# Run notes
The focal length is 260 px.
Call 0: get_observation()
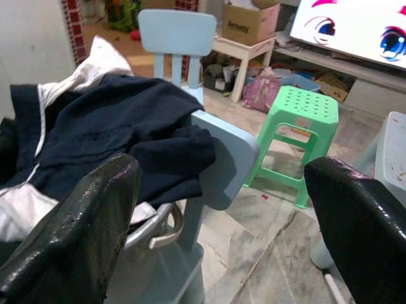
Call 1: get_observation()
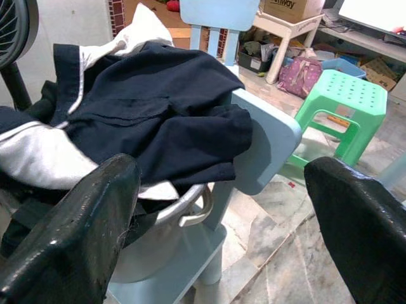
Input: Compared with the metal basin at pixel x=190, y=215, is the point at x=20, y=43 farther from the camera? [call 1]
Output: yes
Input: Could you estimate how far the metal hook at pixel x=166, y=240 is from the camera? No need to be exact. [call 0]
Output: 36 centimeters
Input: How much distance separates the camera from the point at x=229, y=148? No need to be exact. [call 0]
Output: 44 centimeters
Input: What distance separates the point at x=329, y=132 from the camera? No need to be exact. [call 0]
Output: 95 centimeters
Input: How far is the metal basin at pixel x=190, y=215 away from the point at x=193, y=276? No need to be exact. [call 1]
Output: 29 centimeters
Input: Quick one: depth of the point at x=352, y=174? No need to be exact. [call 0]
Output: 8 centimeters
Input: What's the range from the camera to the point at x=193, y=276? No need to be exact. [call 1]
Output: 57 centimeters
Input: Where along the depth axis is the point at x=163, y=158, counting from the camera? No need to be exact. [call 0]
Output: 38 centimeters
